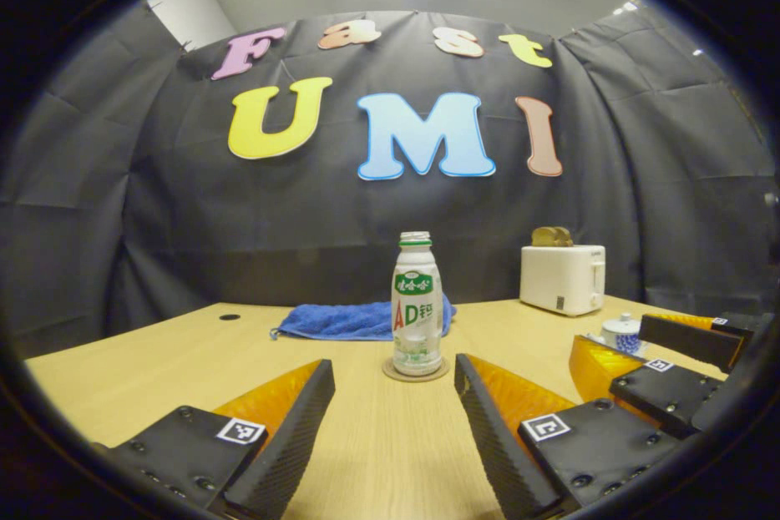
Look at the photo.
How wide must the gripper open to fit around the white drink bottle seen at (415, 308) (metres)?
Probably around 0.063 m.

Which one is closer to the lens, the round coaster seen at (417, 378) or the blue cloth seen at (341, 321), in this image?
I'd say the round coaster.

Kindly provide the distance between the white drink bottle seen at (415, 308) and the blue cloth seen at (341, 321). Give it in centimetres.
Somewhere around 25.1 cm.

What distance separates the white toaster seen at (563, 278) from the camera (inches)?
Maybe 19.3 in.

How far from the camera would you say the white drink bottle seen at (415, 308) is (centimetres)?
31.4 cm.

